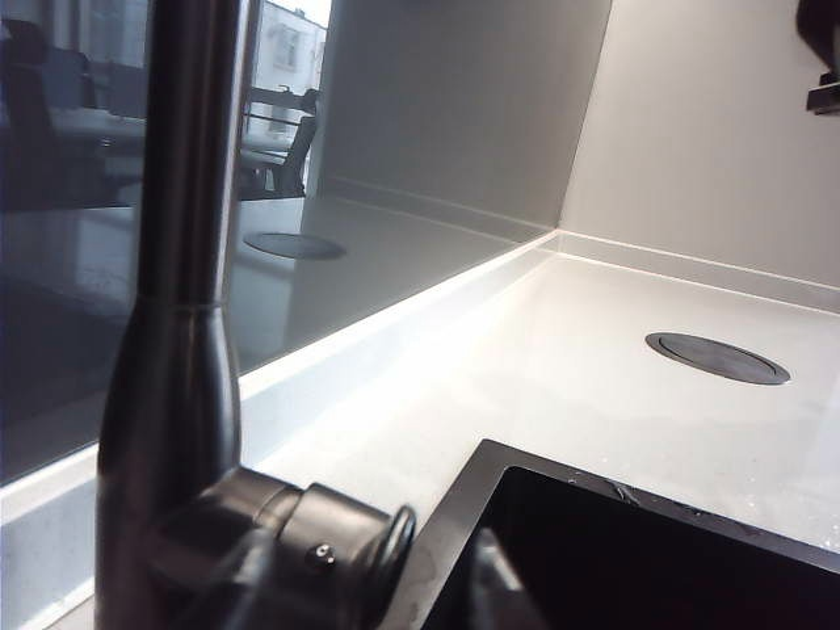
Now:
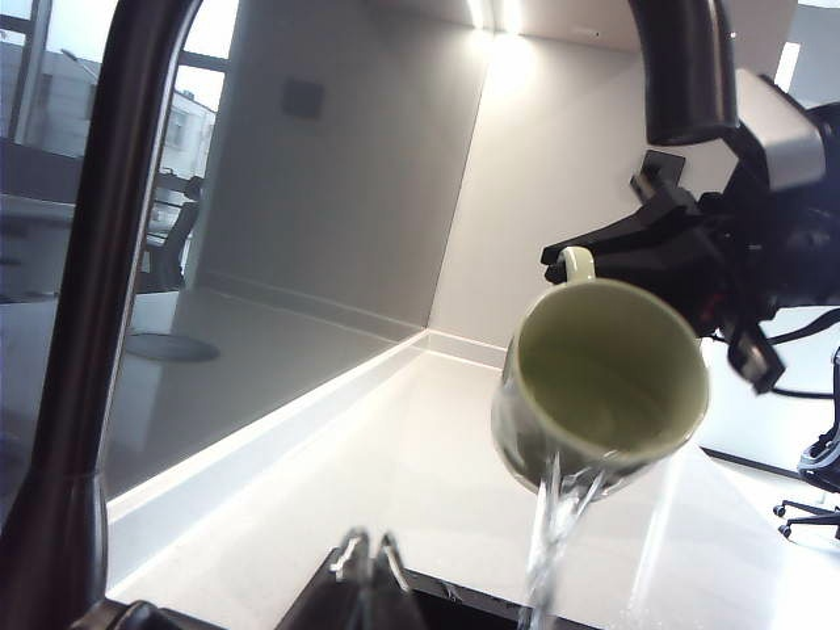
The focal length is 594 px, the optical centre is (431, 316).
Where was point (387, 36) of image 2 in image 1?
out of view
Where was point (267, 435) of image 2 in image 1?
[401, 323]
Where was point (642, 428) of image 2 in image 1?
out of view
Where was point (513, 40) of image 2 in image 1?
out of view
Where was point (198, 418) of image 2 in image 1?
[331, 299]
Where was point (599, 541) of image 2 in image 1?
[790, 448]
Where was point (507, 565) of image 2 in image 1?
[683, 468]
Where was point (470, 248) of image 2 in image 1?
[606, 136]
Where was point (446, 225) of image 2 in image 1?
[580, 109]
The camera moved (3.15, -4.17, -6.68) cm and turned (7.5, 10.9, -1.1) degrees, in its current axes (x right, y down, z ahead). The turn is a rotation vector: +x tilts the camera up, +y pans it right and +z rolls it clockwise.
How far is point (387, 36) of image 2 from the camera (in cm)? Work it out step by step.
Match in image 1: out of view, so can't triangulate
Depth by eye: about 73.7 cm
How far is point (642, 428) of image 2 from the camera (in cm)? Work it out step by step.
Match in image 1: out of view, so can't triangulate
Depth by eye: about 30.5 cm
